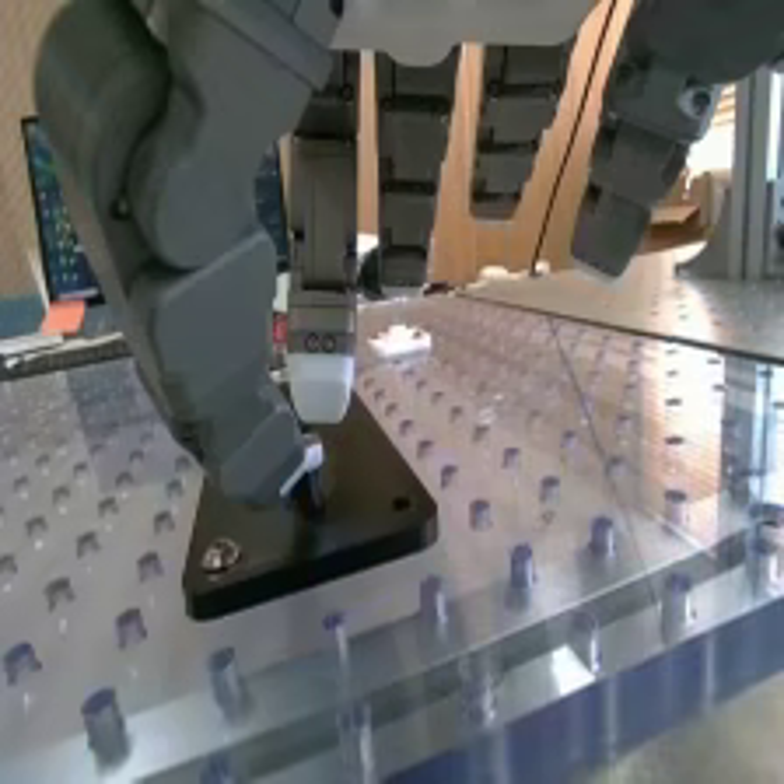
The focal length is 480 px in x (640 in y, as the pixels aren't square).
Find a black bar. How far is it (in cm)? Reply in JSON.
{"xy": [358, 509], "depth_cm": 14.1}
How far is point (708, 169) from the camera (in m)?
2.694
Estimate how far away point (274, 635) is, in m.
0.112
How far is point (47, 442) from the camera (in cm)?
27.3
